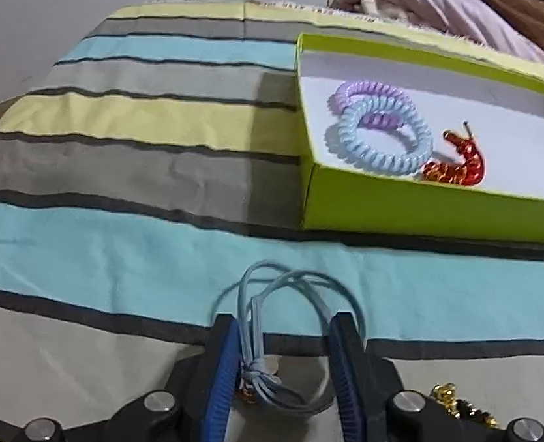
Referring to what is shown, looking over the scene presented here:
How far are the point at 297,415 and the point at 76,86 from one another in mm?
240

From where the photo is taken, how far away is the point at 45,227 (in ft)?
0.512

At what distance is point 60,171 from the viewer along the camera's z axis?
180mm

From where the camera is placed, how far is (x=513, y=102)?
27.2 centimetres

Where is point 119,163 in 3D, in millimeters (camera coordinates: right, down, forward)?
(-76, -29, 188)

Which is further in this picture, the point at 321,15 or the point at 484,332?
the point at 321,15

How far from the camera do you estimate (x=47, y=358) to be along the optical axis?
0.391 feet

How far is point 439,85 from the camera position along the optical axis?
267mm

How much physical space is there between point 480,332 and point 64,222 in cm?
18.1

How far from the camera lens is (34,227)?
0.155 meters

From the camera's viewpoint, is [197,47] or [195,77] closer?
[195,77]

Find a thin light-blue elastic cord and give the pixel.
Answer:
(288, 302)

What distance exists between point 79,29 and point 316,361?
3.894 ft

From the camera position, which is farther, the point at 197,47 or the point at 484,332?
the point at 197,47

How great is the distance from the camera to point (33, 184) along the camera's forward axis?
172 millimetres

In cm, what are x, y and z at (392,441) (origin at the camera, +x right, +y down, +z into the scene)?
(2.4, 4.4, 6.9)

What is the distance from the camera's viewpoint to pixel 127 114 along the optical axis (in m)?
0.218

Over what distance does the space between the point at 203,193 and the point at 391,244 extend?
0.282ft
